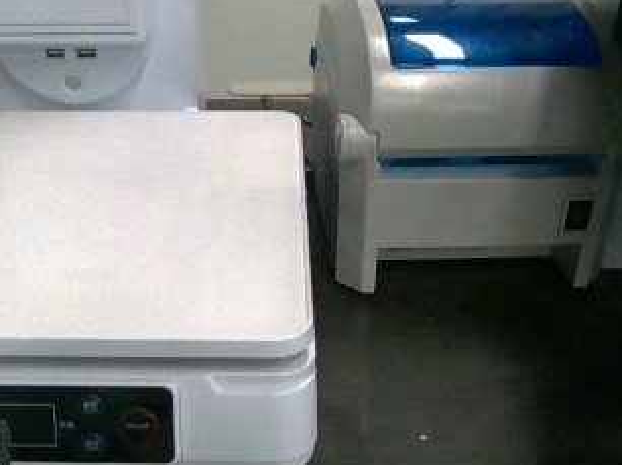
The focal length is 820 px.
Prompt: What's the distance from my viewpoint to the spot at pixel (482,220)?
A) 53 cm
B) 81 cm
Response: A)

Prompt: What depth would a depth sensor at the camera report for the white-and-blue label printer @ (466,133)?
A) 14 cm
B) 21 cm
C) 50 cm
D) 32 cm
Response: C)

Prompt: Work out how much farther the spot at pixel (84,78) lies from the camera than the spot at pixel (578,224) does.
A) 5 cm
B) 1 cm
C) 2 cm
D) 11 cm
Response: D)

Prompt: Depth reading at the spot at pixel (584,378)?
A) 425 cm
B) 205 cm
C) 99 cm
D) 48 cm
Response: D)

